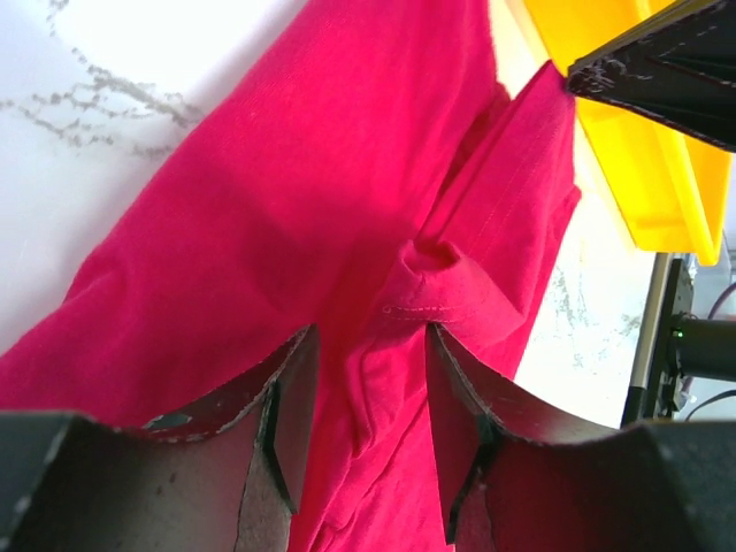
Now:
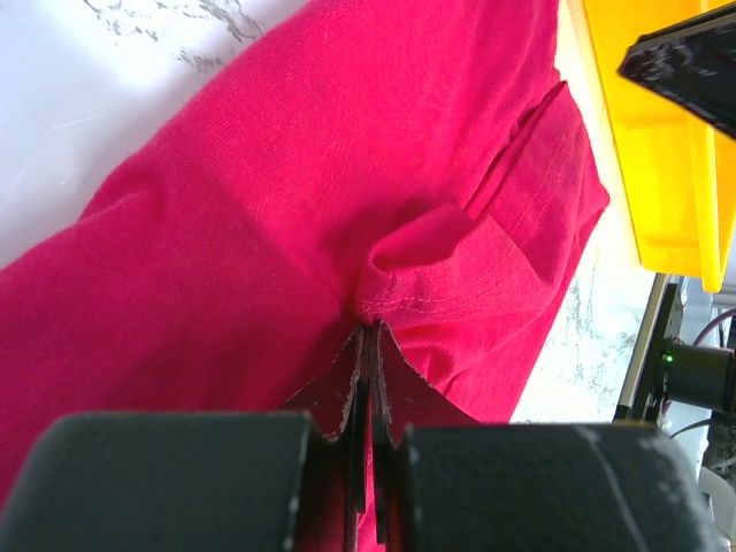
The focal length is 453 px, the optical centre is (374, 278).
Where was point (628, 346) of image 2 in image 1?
[633, 328]
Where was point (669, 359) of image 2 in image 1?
[680, 335]
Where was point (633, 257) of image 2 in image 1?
[625, 240]
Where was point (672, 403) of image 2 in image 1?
[693, 378]
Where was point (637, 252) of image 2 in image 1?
[630, 235]
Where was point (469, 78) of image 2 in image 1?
[407, 113]
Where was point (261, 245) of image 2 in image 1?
[220, 299]
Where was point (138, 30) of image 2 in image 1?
[95, 139]
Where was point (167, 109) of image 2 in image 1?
[127, 198]
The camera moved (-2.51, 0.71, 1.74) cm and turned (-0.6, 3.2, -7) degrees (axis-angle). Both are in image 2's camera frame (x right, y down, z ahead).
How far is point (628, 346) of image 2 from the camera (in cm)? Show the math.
In image 1: (633, 328)
Lens distortion: small
Without the rotation = (633, 328) rotated by (0.6, -3.2, 7) degrees = (593, 351)
Parallax in x = 593 - 628 = -35 px
Pixels from centre = 593 - 374 = 219 px
Depth = (focal length * move right - pixels from centre * move ahead) / parallax = (453 * (-2.51) - 219 * 1.74) / (-35) = (-1137.03 - 381.06) / (-35) = -1518.09 / (-35) = 43.4 cm
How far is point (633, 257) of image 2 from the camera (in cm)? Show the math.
In image 1: (625, 240)
Lens distortion: small
Without the rotation = (625, 240) rotated by (0.6, -3.2, 7) degrees = (596, 265)
Parallax in x = 596 - 633 = -37 px
Pixels from centre = 596 - 374 = 222 px
Depth = (focal length * move right - pixels from centre * move ahead) / parallax = (453 * (-2.51) - 222 * 1.74) / (-37) = (-1137.03 - 386.28) / (-37) = -1523.31 / (-37) = 41.2 cm
